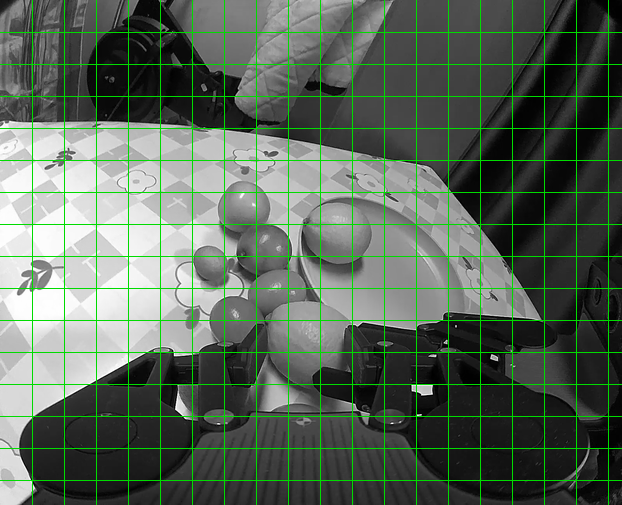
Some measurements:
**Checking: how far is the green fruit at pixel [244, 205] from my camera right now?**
It's 23.8 centimeters away.

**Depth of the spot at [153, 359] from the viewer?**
Depth: 8.9 centimeters.

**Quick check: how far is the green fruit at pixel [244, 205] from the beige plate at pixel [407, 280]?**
approx 18.5 centimeters

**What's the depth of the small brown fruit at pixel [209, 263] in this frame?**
Maybe 21.0 centimeters.

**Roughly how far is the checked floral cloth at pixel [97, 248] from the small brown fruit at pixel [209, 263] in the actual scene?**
Roughly 10.2 centimeters.

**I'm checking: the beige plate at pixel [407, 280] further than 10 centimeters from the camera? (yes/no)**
yes

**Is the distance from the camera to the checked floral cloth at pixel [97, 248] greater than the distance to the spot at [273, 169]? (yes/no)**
no

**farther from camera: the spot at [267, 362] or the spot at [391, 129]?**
The farther one is the spot at [391, 129].

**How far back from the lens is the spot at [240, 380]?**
It's 10.0 centimeters away.

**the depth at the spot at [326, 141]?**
Depth: 63.8 centimeters.

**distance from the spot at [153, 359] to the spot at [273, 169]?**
Best guess: 30.9 centimeters.

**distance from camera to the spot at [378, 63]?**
About 47.8 centimeters from the camera.

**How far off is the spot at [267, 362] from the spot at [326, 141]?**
~56.9 centimeters

